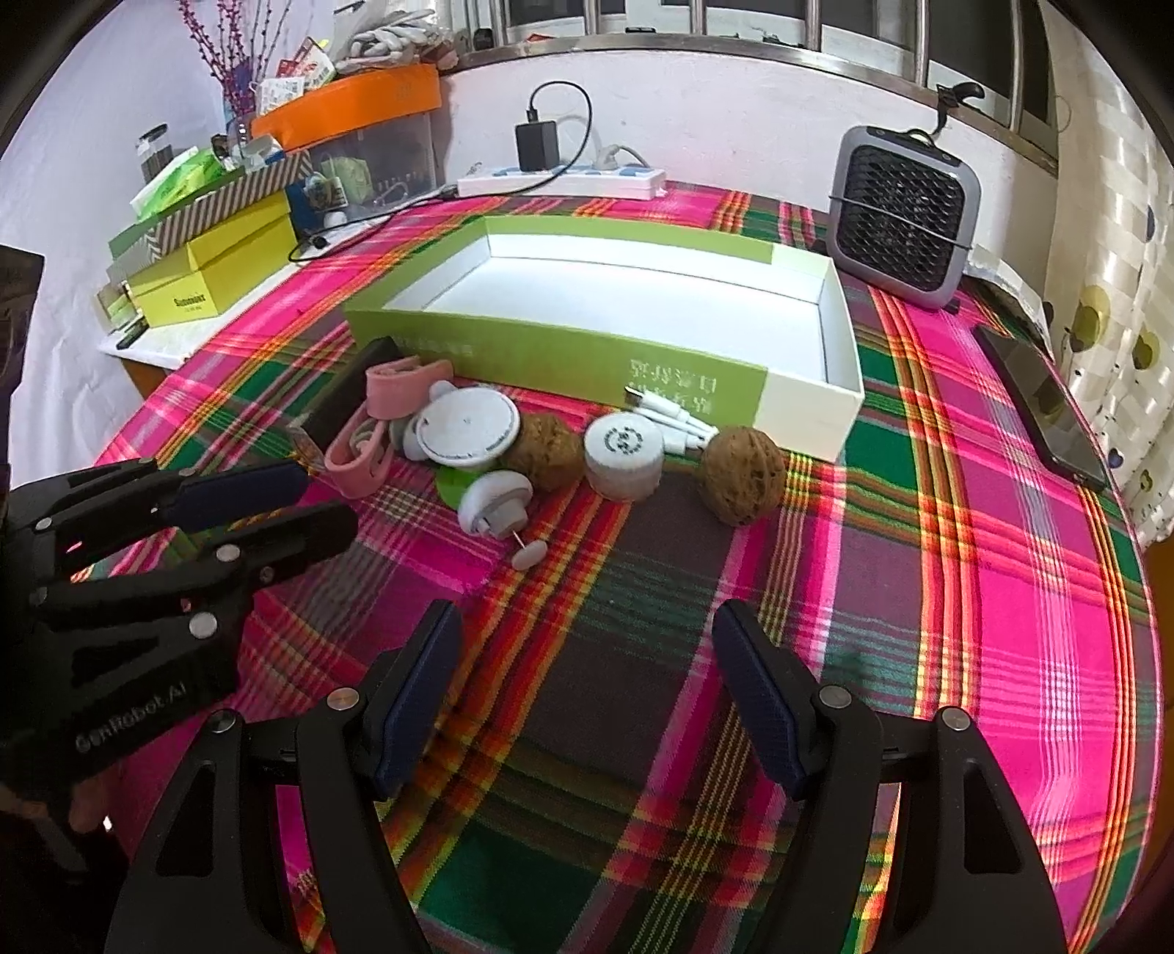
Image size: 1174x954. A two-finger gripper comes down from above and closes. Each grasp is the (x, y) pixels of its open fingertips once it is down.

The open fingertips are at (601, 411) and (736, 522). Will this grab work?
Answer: No

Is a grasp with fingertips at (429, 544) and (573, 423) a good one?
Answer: Yes

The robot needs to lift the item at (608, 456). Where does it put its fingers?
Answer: [[424, 488], [667, 445]]

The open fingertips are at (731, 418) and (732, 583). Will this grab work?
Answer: No

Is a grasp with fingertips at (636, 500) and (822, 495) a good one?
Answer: Yes

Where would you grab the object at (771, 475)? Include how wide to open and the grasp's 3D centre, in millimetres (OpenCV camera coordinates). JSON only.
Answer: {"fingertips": [[632, 496], [824, 492]], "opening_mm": 70, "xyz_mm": [51, 1, 149]}

